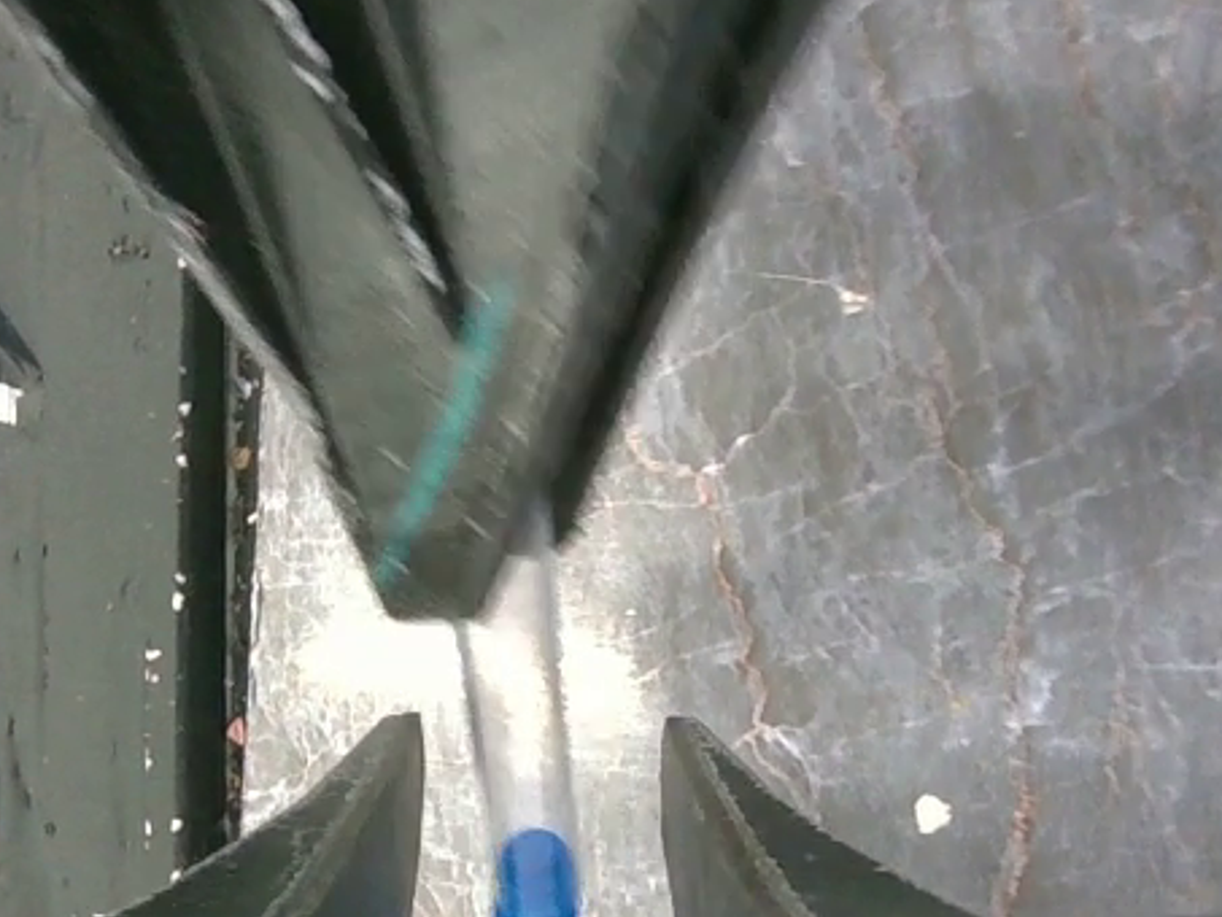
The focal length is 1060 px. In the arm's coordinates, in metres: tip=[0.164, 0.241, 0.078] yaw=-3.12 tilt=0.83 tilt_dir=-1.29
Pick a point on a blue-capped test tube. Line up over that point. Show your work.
Blue-capped test tube: at (511, 651)
Where the gripper would land: (542, 753)
Offset right in the image ≈ 0.003 m
Offset up in the image ≈ 0.017 m
Image right, in the arm's axes = (cos(yaw), sin(yaw)) = (cos(-3.12), sin(-3.12)) = (-1.000, -0.022)
Image up, in the arm's axes = (-sin(yaw), cos(yaw)) = (0.022, -1.000)
Move = offset right × image right + offset up × image up = 0.003 × (-1.000, -0.022) + 0.017 × (0.022, -1.000) = (-0.003, -0.017) m
Target = tip + move = (0.164, 0.241) + (-0.003, -0.017) = (0.161, 0.224) m
Length of the move = √((-0.003)² + (-0.017)²) = 0.017 m
Lined up before the move (within 0.02 m)? 0.017 < 0.02, so yes
